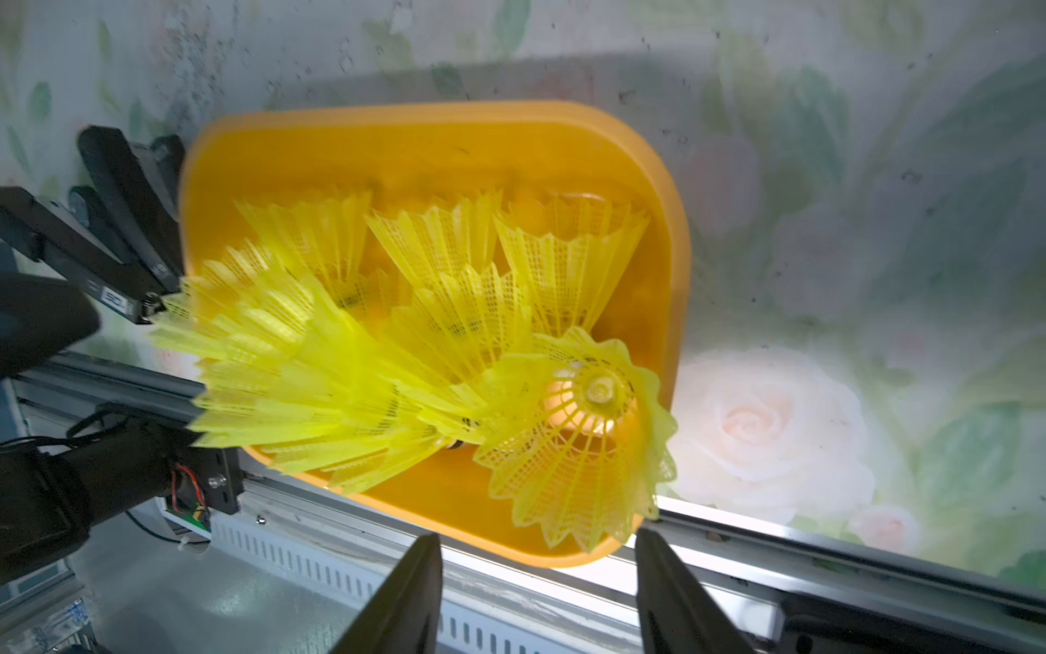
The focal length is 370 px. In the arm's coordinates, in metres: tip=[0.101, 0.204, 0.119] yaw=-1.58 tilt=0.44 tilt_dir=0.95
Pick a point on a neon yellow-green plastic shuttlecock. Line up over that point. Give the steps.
Neon yellow-green plastic shuttlecock: at (575, 428)
Going straight down, the gripper lands at: (587, 430)
Error right in the image ≈ -0.005 m
Error up in the image ≈ 0.001 m
Image right, in the arm's axes = (cos(yaw), sin(yaw)) = (cos(-1.58), sin(-1.58)) = (-0.009, -1.000)
Image up, in the arm's axes = (-sin(yaw), cos(yaw)) = (1.000, -0.009)
Move = error right × image right + error up × image up = -0.005 × (-0.009, -1.000) + 0.001 × (1.000, -0.009) = (0.001, 0.005) m
Target = tip + move = (0.101, 0.204) + (0.001, 0.005) = (0.102, 0.209) m
Length of the move = √(0.001² + 0.005²) = 0.005 m
Lined up before the move (within 0.02 m)? 0.005 < 0.02, so yes
